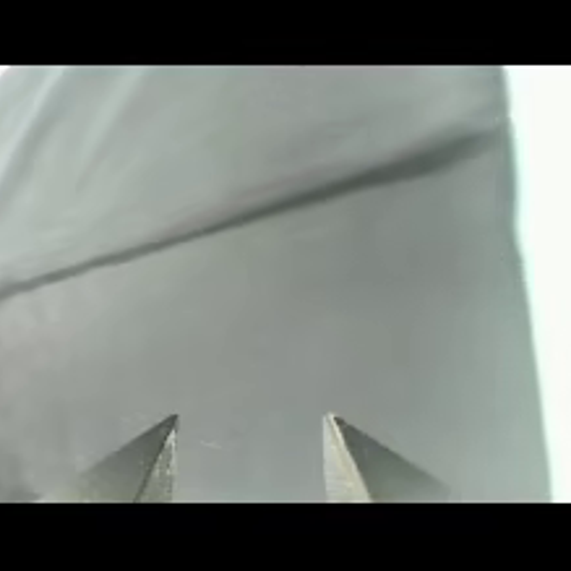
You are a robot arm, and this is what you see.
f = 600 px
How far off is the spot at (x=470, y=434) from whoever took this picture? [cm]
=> 25.6 cm
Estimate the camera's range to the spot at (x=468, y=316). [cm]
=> 25.0 cm
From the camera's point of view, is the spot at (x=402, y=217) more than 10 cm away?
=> Yes
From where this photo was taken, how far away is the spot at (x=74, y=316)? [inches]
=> 16.5 in
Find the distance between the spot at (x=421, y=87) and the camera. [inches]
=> 9.9 in
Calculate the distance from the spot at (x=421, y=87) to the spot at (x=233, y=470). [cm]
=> 22.6 cm
